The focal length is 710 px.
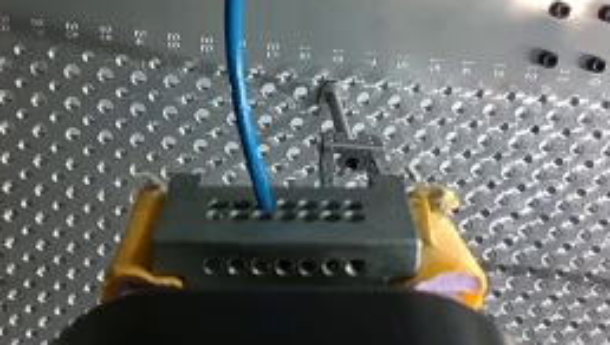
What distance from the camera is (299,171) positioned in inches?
19.15

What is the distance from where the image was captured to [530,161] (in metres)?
0.487

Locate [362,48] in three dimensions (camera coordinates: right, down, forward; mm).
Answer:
(37, -79, 457)

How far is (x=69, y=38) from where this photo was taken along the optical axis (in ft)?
1.480

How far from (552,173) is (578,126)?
36 mm

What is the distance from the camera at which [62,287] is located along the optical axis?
1.692ft

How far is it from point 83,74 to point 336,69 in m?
0.164

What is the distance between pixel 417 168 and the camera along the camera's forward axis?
19.21 inches

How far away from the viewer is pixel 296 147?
1.577ft

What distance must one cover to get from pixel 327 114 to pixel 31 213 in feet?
0.713

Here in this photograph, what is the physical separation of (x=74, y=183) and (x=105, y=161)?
0.026m

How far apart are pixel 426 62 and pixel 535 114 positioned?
0.082 m

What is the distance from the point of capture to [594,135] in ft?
1.579

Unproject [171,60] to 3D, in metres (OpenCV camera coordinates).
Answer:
(-0.086, -0.072, 0.457)

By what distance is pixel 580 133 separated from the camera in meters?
0.480

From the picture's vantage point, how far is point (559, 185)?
0.493 metres

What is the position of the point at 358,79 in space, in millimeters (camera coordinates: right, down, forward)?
(35, -61, 464)

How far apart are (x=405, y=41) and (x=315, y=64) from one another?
59 mm
